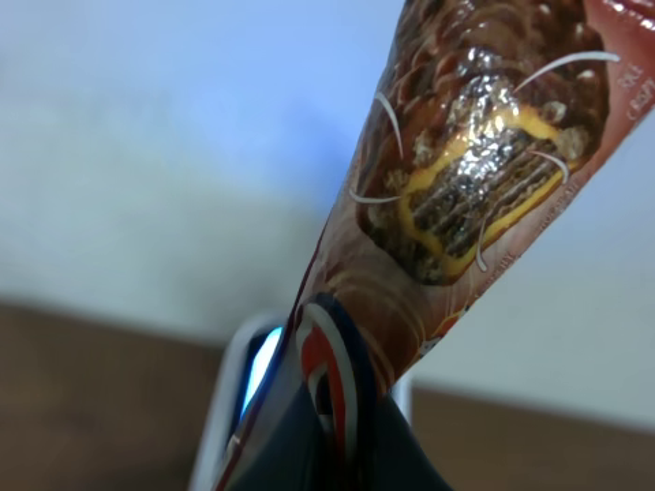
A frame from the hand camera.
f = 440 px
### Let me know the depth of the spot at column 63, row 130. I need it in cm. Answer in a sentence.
The range from the camera to the spot at column 63, row 130 is 19.9 centimetres.

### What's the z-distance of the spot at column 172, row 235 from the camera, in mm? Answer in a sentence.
The distance between the lens and the spot at column 172, row 235 is 233 millimetres.

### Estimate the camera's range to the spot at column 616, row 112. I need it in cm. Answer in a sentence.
The estimated depth of the spot at column 616, row 112 from the camera is 6.1 centimetres.

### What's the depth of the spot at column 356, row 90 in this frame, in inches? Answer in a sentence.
The camera sees the spot at column 356, row 90 at a depth of 7.2 inches.

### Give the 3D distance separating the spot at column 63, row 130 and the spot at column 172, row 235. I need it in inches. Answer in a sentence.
The direct distance between the spot at column 63, row 130 and the spot at column 172, row 235 works out to 2.7 inches.

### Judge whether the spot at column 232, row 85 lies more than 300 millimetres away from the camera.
Nope

